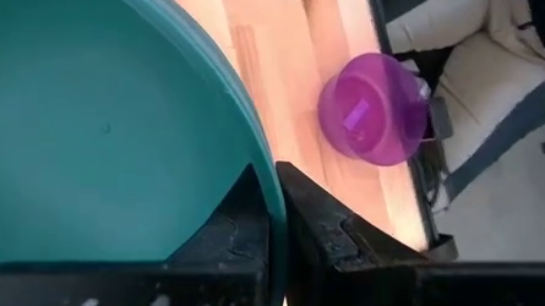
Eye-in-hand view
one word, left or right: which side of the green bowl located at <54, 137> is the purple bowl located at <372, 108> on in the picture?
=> right
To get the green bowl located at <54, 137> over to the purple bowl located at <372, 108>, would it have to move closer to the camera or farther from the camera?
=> farther
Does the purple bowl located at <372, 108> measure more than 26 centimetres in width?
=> No
